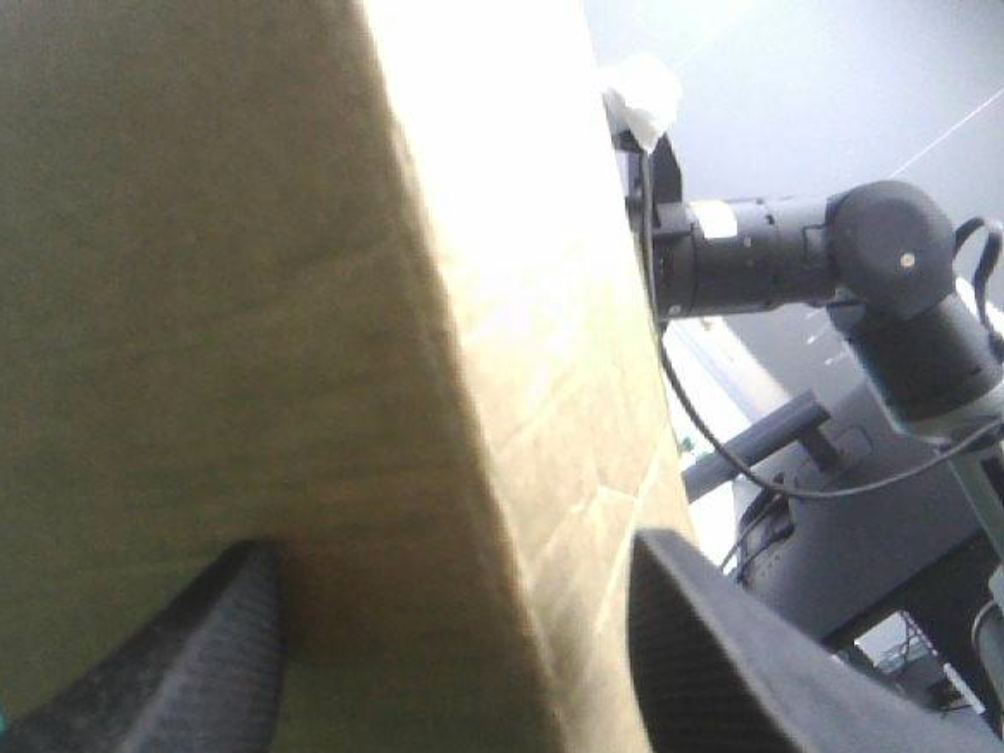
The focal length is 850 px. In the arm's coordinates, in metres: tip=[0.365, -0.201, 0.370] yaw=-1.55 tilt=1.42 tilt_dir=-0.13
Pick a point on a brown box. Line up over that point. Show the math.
Brown box: at (161, 261)
Spot straight below the gripper: (457, 594)
Error right in the image ≈ -0.058 m
Error up in the image ≈ 0.015 m
Image right, in the arm's axes = (cos(yaw), sin(yaw)) = (cos(-1.55), sin(-1.55)) = (0.021, -1.000)
Image up, in the arm's axes = (-sin(yaw), cos(yaw)) = (1.000, 0.021)
Move = error right · image right + error up · image up = -0.058 · (0.021, -1.000) + 0.015 · (1.000, 0.021) = (0.014, 0.058) m
Target = tip + move = (0.365, -0.201) + (0.014, 0.058) = (0.379, -0.143) m
Length of the move = √(0.014² + 0.058²) = 0.060 m
Already lined up (within 0.02 m)? 0.060 ≥ 0.02, so no
